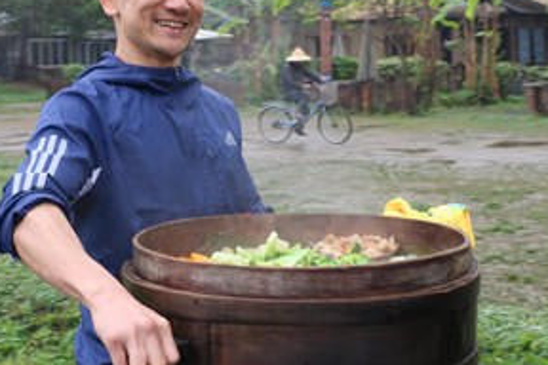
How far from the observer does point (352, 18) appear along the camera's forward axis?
33217mm

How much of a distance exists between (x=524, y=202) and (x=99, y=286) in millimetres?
7675

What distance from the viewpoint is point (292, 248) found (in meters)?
2.16

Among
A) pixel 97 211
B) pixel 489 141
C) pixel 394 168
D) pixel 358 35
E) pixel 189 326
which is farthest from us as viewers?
pixel 358 35

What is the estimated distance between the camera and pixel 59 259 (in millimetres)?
1595

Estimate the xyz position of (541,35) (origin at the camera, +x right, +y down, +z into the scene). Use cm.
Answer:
(1104, -609, 3434)

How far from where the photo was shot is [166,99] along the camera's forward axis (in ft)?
6.99

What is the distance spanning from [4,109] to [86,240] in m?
28.0

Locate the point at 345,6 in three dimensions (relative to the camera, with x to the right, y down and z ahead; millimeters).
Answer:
(2463, -6063, 28985)

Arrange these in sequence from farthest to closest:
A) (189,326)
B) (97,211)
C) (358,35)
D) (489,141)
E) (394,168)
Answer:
(358,35), (489,141), (394,168), (97,211), (189,326)

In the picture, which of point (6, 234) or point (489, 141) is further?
point (489, 141)

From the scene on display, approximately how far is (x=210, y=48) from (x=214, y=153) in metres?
29.2

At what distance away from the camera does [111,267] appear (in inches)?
80.7

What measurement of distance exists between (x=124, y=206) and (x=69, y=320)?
3.39 m

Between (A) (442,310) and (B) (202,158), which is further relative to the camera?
(B) (202,158)

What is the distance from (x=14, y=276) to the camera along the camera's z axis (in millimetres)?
5881

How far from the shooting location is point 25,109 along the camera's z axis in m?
28.3

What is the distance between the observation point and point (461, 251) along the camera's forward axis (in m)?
1.68

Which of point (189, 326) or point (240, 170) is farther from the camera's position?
point (240, 170)

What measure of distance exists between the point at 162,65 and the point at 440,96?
23.4m

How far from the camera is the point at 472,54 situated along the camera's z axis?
24.5 meters

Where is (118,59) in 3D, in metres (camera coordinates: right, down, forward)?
(-0.39, -0.31, 2.13)

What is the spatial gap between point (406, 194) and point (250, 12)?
19.5 meters
